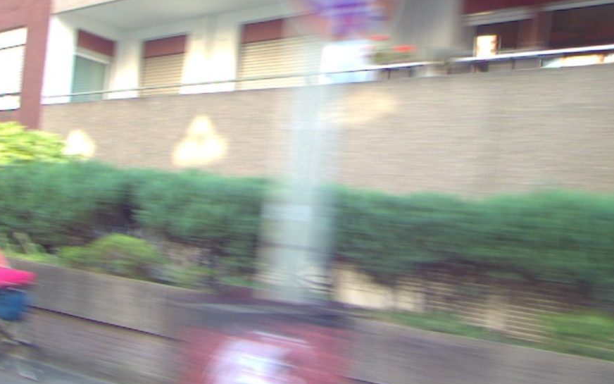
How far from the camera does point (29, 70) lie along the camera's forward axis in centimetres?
1282

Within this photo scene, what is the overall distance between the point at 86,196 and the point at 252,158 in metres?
2.50

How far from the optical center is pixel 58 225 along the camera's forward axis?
22.0 feet

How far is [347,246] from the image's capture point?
5026 millimetres

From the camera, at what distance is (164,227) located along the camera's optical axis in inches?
236

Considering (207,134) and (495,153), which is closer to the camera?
(495,153)

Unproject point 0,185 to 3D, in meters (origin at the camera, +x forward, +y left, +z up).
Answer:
(7.56, 3.31, 0.05)

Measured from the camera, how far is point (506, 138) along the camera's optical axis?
633 centimetres

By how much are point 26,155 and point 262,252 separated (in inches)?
164

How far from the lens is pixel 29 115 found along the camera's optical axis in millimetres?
12647

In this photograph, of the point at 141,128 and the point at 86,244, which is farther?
the point at 141,128

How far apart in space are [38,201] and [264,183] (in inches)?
89.4

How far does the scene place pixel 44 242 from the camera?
7.18m

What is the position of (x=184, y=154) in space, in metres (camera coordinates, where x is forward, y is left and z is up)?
(9.45, 1.65, 0.47)

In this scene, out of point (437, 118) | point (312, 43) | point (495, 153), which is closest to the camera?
point (312, 43)

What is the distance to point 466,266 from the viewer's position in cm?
456

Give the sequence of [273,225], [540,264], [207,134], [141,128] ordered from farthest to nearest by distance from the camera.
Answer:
[141,128], [207,134], [273,225], [540,264]

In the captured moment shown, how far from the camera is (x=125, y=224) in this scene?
6.82 metres

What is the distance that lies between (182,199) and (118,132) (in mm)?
4843

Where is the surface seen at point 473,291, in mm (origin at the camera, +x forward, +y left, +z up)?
(4596, -1113, -642)

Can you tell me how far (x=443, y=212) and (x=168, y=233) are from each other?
246cm

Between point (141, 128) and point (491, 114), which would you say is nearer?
point (491, 114)

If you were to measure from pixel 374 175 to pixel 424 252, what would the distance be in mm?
2644
